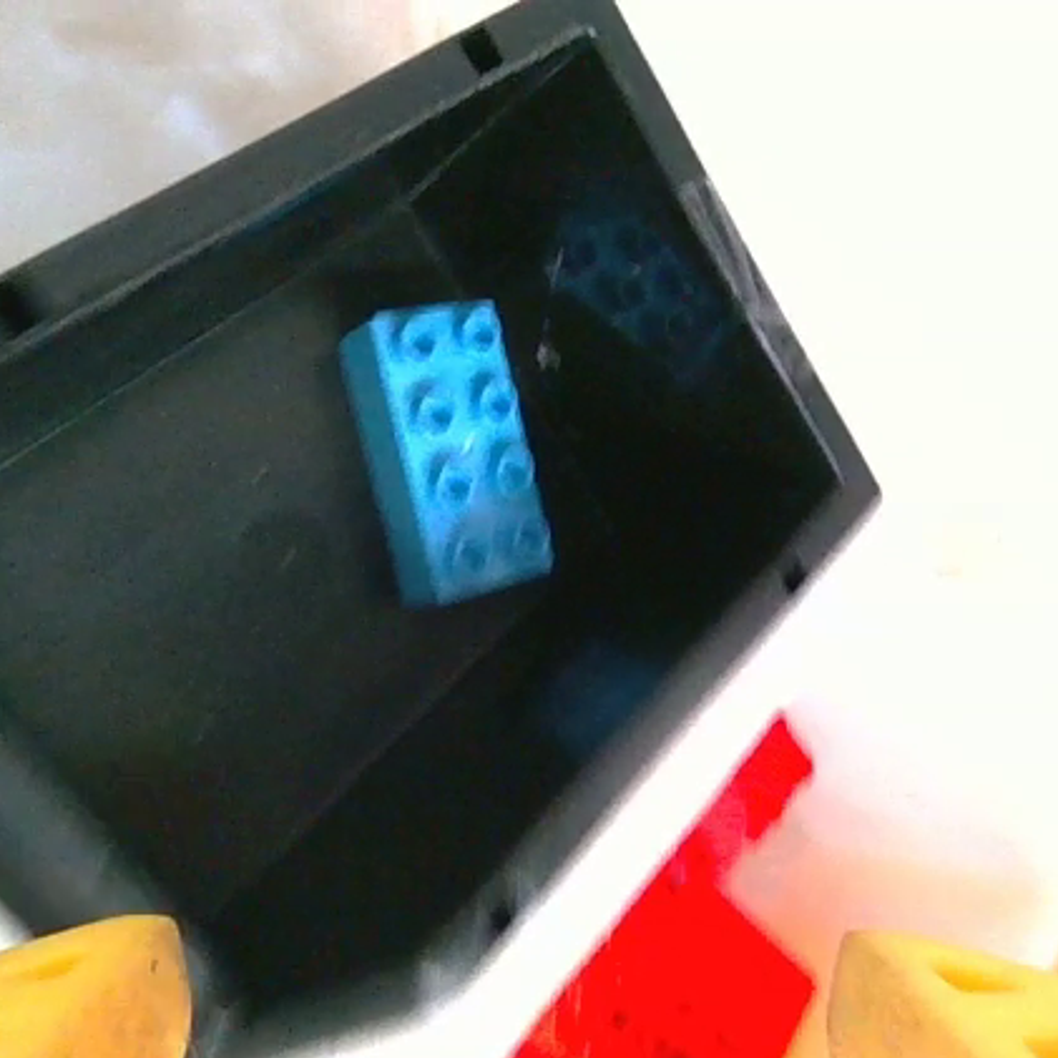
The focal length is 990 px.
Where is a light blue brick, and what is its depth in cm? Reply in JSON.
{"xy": [448, 453], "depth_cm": 22.2}
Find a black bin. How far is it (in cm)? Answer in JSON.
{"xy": [94, 576], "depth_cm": 20.1}
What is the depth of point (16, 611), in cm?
19.3
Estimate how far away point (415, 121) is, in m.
0.157
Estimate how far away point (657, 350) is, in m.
0.216
